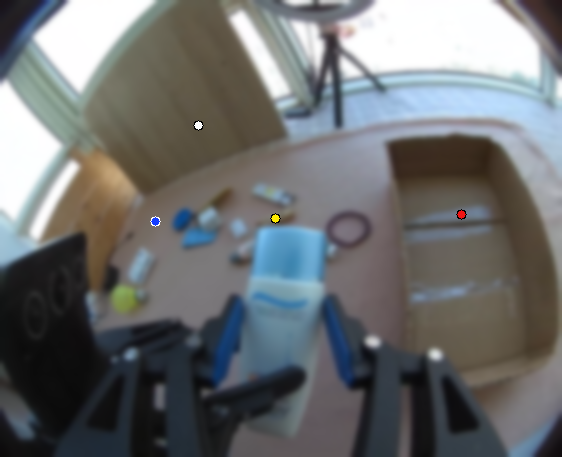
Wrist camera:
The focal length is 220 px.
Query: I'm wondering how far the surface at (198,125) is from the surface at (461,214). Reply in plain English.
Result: The estimated distance from the surface at (198,125) to the surface at (461,214) is 52.2 cm.
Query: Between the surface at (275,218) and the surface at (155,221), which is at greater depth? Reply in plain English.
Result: Measured from the camera, the farther of the surface at (275,218) and the surface at (155,221) is the surface at (155,221).
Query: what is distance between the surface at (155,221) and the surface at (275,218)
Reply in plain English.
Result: The straight-line distance between the surface at (155,221) and the surface at (275,218) is 37.5 cm.
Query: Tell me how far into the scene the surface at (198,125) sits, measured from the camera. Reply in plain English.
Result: Judging by eye, the surface at (198,125) is 42.0 cm from the camera.
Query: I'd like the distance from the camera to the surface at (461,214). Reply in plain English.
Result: The surface at (461,214) is at a depth of 19.1 cm.
